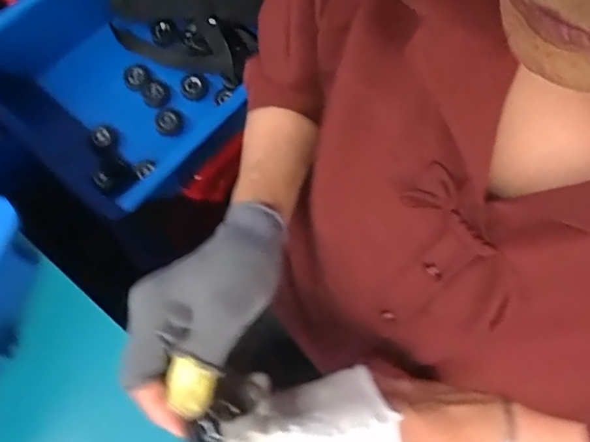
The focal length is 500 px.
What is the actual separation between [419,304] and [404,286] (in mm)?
15

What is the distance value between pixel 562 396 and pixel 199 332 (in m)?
0.218

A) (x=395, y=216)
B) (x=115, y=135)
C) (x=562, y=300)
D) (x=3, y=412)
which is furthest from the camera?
(x=115, y=135)

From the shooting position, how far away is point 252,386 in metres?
0.324

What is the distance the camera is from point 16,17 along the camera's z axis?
2.059ft

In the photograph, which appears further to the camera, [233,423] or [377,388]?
[377,388]

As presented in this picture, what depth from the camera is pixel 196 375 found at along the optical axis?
0.963 ft

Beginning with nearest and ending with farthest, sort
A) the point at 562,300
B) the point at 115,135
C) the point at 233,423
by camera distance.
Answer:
1. the point at 562,300
2. the point at 233,423
3. the point at 115,135

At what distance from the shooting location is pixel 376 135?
11.56 inches

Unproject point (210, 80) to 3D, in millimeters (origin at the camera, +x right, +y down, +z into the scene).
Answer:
(-121, -201, 716)

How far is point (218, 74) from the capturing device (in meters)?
0.711

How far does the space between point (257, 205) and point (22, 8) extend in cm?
48.8

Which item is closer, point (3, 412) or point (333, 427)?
point (333, 427)

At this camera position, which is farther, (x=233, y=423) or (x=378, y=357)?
(x=378, y=357)

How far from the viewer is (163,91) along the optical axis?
28.27 inches

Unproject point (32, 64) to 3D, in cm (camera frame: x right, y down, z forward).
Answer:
(-36.1, -21.5, 69.2)

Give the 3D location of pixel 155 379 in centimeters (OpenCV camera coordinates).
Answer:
(-8.2, 9.3, 29.5)

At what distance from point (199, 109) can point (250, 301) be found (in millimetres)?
456

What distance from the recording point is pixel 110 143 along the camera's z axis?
0.685 m

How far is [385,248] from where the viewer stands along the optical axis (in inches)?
13.30

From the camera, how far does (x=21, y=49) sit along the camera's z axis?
66.3 centimetres

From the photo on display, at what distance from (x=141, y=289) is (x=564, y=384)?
25.6 centimetres

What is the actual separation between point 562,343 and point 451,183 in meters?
0.100
